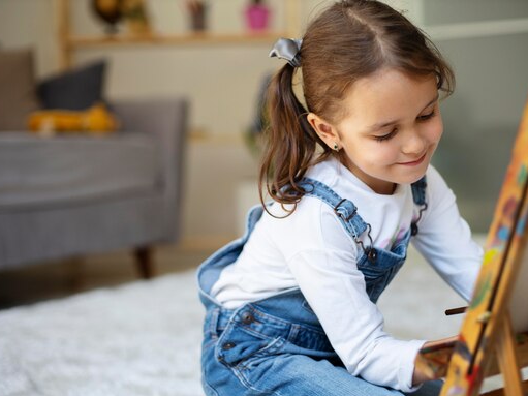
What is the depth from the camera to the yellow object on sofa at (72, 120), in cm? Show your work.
Opposite edges: (27, 120), (115, 117)
Real size across the line of sight ~ 29.1 cm
Size in pixels = sqrt((115 - 27)**2 + (120 - 117)**2) = 88 px
Focal length ~ 740 px
Depth = focal length * real size / size in pixels = 740 * 29.1 / 88 = 244.7 cm
